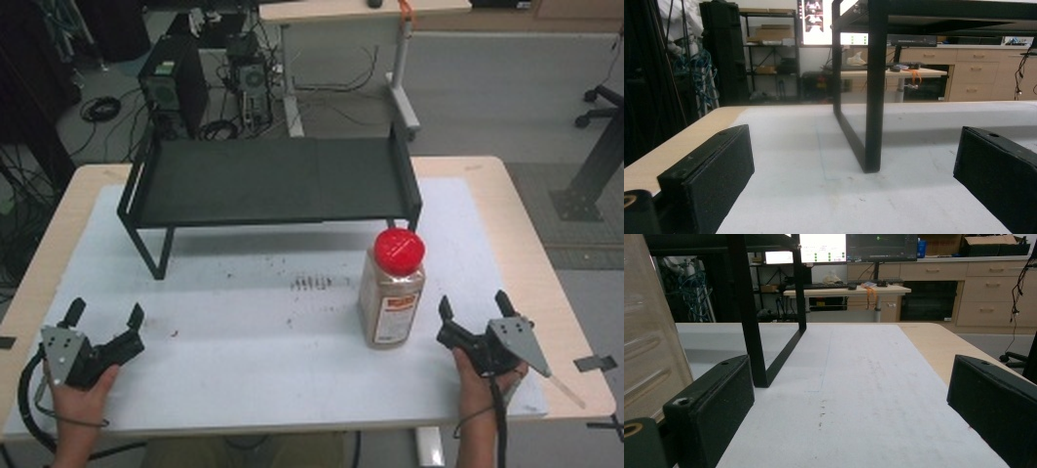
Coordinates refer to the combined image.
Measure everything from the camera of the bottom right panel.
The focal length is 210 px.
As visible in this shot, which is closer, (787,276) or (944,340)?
(944,340)

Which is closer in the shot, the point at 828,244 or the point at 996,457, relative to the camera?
the point at 996,457

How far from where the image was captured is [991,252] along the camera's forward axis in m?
2.12

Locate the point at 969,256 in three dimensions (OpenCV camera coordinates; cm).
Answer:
(143.2, -97.4, 216.1)

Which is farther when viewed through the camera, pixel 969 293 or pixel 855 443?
pixel 969 293

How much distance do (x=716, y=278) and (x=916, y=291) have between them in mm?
2193

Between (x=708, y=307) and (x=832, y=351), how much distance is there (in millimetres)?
2387

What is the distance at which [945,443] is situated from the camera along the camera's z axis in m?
0.14

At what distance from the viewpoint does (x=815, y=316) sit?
1.71 m

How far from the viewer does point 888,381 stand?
216mm

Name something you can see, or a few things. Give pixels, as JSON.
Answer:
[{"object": "jar", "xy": [646, 336]}]

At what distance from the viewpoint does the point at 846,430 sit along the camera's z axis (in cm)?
15.3

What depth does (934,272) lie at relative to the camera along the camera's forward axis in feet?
7.42

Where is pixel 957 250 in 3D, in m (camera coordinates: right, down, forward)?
(1.439, -1.135, 2.371)

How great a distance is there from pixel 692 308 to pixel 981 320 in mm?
3055

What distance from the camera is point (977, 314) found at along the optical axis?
2.32m

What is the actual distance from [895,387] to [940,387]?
1.67 inches

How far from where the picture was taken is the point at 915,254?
5.115 feet
